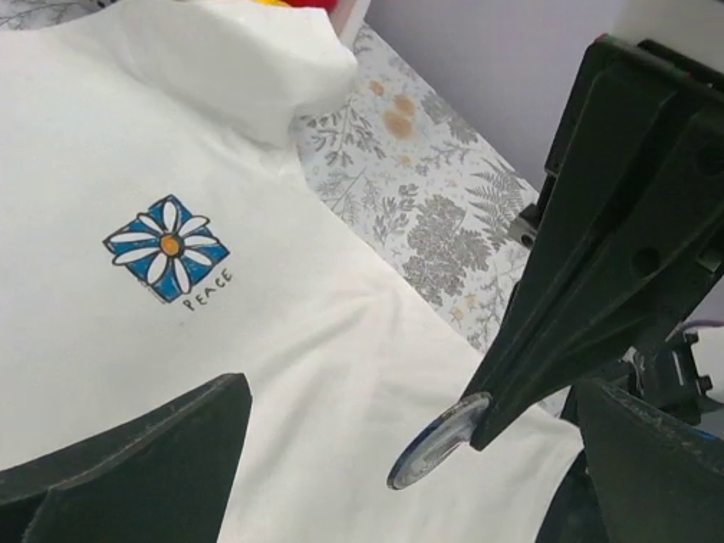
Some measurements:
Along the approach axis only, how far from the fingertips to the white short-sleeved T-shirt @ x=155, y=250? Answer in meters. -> The white short-sleeved T-shirt @ x=155, y=250: 0.240 m.
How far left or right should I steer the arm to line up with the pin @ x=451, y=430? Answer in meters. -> 0.012 m to the right, more or less.
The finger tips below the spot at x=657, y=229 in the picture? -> Yes.
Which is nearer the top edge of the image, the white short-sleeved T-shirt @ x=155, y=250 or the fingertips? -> The white short-sleeved T-shirt @ x=155, y=250 is closer to the top edge than the fingertips.
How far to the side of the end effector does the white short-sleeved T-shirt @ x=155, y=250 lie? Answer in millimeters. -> 205 mm to the left or so.
